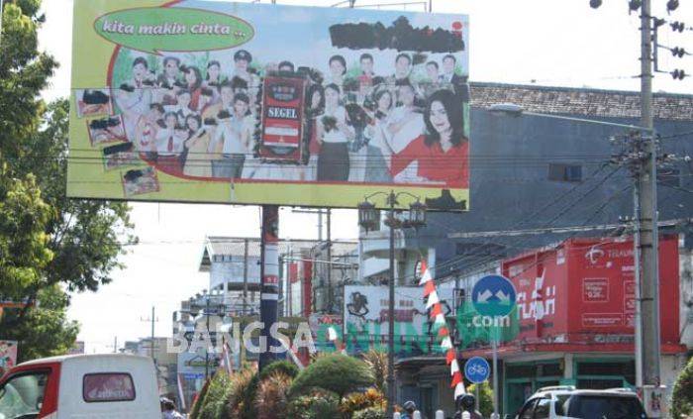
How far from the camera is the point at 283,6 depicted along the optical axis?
37344 mm

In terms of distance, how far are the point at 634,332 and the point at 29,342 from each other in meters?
21.6

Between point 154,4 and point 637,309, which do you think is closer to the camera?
point 637,309

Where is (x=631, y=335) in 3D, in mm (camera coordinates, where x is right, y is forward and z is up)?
(8234, 34469, -3637)

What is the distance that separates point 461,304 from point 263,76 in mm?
12414

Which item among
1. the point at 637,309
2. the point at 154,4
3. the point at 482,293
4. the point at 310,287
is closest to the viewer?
the point at 482,293

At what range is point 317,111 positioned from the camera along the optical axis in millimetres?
37250

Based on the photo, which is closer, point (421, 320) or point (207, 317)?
point (421, 320)

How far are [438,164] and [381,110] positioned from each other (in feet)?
8.07

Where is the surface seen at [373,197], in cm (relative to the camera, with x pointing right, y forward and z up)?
(84, 3675, 37)

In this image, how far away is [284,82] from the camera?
3716 centimetres

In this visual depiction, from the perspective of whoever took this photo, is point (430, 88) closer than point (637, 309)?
No

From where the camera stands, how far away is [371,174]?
122ft

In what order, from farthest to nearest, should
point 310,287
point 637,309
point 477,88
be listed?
point 310,287 > point 477,88 > point 637,309

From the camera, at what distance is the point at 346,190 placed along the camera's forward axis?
37.0m

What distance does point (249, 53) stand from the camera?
3706 cm

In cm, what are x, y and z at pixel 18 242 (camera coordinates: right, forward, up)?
(-612, 2222, -61)

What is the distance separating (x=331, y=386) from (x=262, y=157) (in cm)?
939

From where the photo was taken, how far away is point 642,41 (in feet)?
75.2

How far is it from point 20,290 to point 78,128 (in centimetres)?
1319

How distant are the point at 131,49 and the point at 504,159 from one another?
2204 centimetres

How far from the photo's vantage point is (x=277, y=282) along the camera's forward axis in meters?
38.4

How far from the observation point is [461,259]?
2121 inches
